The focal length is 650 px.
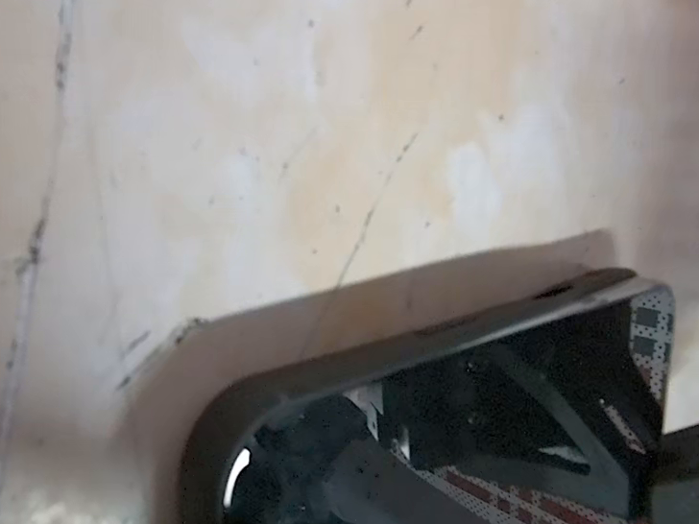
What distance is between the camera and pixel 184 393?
0.301 feet

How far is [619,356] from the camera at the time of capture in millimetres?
165

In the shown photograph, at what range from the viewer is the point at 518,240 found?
6.08 inches

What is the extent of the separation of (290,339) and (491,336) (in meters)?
0.041

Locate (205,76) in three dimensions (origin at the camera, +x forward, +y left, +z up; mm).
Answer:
(87, 20, 24)

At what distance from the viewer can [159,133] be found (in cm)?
8.3

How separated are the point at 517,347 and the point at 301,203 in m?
0.054

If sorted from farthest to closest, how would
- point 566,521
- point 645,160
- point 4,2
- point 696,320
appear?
point 696,320 → point 645,160 → point 566,521 → point 4,2

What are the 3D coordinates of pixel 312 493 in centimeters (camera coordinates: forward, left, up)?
(9.7, 0.6, -3.3)

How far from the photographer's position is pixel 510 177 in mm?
148

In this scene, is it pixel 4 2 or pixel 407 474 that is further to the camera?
pixel 407 474

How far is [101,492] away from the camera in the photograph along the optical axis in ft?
0.274

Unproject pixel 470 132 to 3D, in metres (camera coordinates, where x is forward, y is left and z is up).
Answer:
(0.135, -0.023, 0.024)

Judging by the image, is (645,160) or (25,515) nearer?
(25,515)

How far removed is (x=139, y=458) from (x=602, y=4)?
149 mm

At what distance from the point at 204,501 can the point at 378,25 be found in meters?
0.076

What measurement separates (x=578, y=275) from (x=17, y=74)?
5.81 inches

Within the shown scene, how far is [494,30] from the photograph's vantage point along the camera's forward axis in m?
0.137

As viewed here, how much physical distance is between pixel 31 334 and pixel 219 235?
3.0cm

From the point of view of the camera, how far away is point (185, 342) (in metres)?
0.090

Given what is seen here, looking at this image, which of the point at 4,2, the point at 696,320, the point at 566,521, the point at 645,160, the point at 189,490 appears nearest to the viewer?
the point at 4,2

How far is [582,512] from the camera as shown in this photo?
0.528 feet

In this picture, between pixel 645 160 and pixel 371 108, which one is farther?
pixel 645 160
